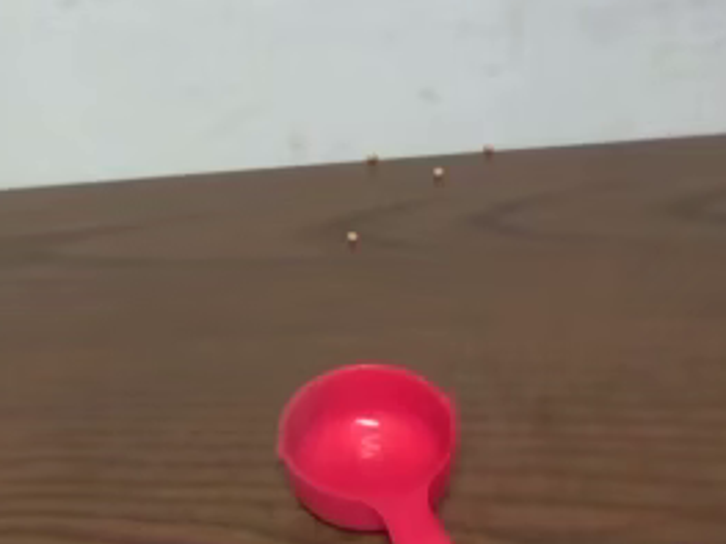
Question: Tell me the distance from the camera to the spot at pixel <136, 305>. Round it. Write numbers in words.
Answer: Nineteen inches

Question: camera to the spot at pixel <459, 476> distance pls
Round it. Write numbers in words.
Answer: Fourteen inches

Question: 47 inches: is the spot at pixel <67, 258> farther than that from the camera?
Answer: No

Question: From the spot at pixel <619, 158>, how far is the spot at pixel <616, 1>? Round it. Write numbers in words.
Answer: Four inches

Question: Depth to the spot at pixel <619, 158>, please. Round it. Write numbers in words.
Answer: Twenty-three inches

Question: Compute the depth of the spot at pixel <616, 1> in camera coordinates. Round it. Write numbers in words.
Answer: Twenty-three inches

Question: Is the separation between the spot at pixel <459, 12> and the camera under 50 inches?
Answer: Yes

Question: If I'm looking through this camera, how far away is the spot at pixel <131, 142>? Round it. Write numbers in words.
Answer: Twenty-four inches

